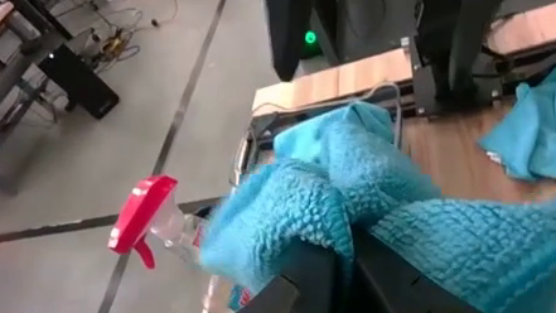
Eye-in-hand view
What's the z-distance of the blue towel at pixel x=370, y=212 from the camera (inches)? about 3.9 in
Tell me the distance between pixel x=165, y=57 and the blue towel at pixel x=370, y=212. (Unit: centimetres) about 366.1 cm
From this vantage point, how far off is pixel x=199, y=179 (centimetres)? about 226.7 cm
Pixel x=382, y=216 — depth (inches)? about 3.9 in
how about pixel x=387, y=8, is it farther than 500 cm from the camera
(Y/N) N
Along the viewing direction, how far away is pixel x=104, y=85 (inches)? about 129.6 in
